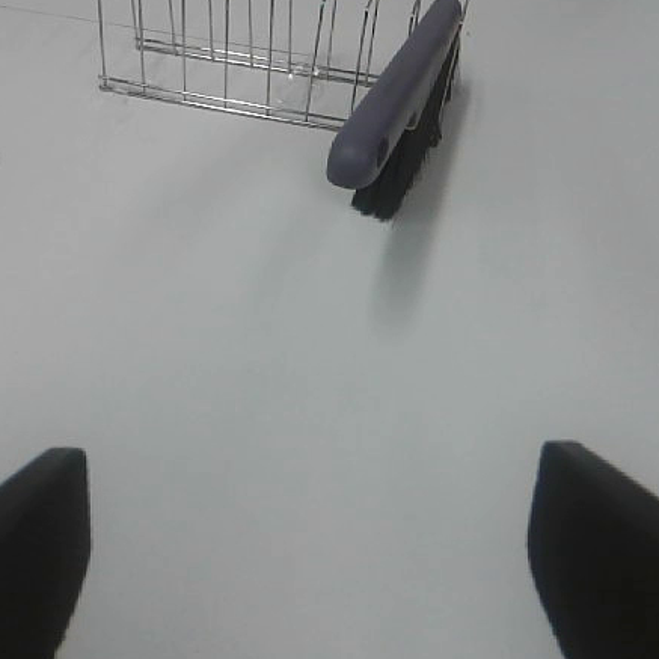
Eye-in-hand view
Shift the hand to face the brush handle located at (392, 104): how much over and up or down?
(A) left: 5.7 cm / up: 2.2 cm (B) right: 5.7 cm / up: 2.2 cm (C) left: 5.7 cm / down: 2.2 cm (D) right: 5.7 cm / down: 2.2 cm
(B)
